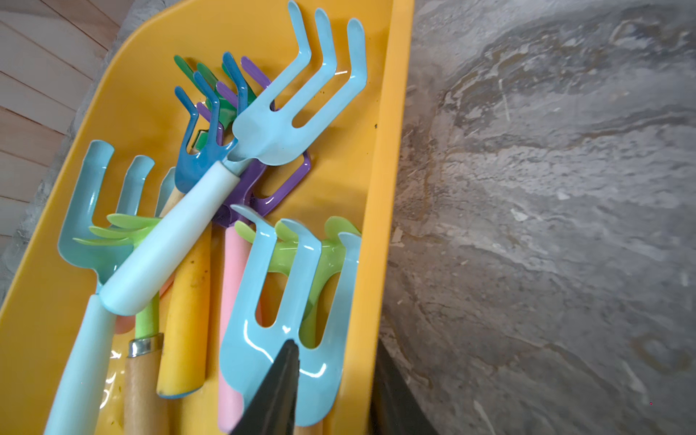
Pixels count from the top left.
the light-blue hand rake @ (250, 352) depth (mm): 119
viewer distance to the point at (520, 117) (mm): 132
the point at (493, 104) z distance from camera (mm): 139
straight-line distance the light-blue hand rake @ (250, 352) to the point at (520, 117) (mm): 182
the point at (90, 43) depth (from camera) (mm): 517
the point at (201, 56) vs the point at (112, 237) nearer: point at (112, 237)
camera depth of the point at (508, 286) (mm): 115
